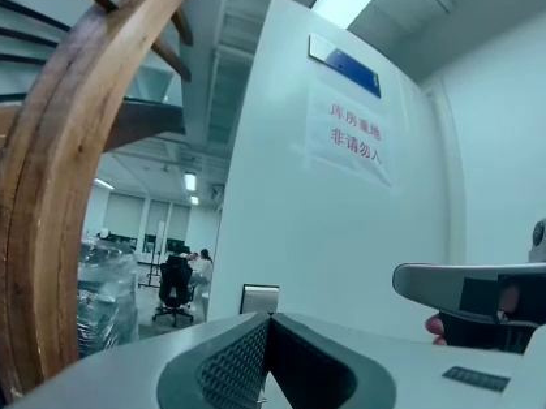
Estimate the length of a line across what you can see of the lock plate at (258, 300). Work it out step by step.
Actual span ≈ 6.7 cm
Edge pixels: (241, 298), (278, 298)
Span in pixels = 278 - 241 = 37 px
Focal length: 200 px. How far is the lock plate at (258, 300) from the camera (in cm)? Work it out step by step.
Depth = focal length · actual span / span in pixels = 200 · 6.7 / 37 = 36.2 cm
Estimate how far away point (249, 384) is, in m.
0.080
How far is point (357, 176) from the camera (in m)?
0.444
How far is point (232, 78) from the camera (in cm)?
142.7
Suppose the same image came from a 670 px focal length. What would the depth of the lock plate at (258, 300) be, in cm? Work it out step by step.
Depth = focal length · actual span / span in pixels = 670 · 6.7 / 37 = 121.3 cm
